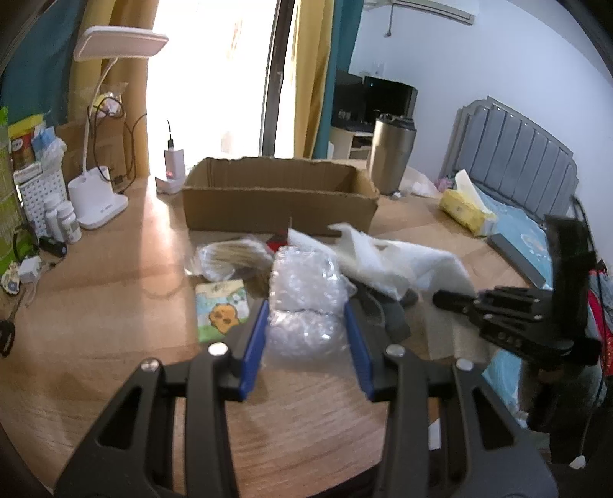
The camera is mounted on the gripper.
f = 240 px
The surface at column 316, row 414 and the surface at column 429, row 383: which is further from the camera?
The surface at column 316, row 414
Given the surface at column 402, row 254 and the surface at column 308, row 144, return the one farther from the camera.
The surface at column 308, row 144
The surface at column 238, row 225 nearer to the lens than the surface at column 252, row 323?
Nope
camera to the surface at column 202, row 67 distance pls
Measure in cm.
111.6 cm
Between the surface at column 429, row 383 and the surface at column 238, row 225, how far is it in cm?
28.4 cm
how far away is the surface at column 252, row 323 from the surface at column 202, row 67
Measure in cm.
173.4 cm
The surface at column 402, row 254 is how far from the surface at column 308, row 144 in cm?
105.0 cm
